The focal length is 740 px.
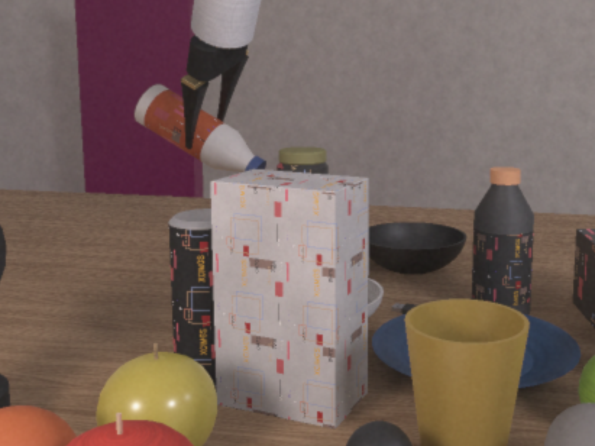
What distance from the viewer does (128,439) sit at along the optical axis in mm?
376

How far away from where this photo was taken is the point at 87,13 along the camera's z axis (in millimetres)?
2623

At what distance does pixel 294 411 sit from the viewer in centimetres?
54.1

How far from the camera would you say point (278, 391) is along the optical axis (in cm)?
54.4

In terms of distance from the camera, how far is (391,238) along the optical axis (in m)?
0.937

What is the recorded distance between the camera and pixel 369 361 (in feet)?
2.085
